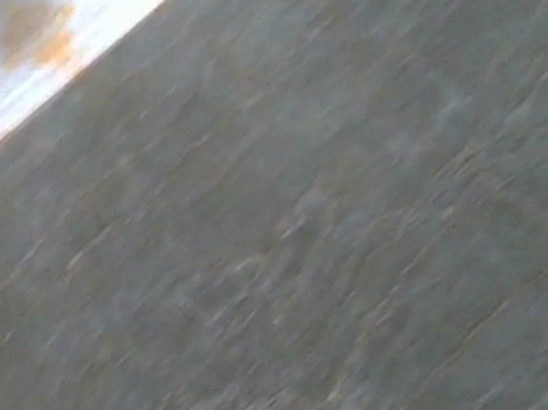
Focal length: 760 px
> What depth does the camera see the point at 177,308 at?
12.8 inches
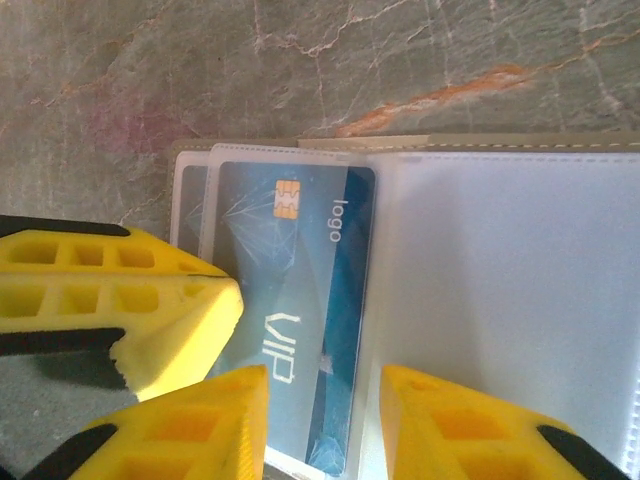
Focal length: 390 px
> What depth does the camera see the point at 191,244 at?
5.6 inches
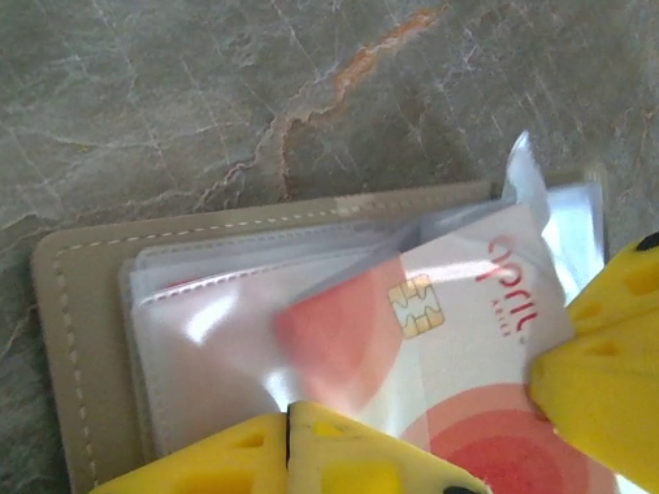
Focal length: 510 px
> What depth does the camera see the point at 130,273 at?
3.4 inches
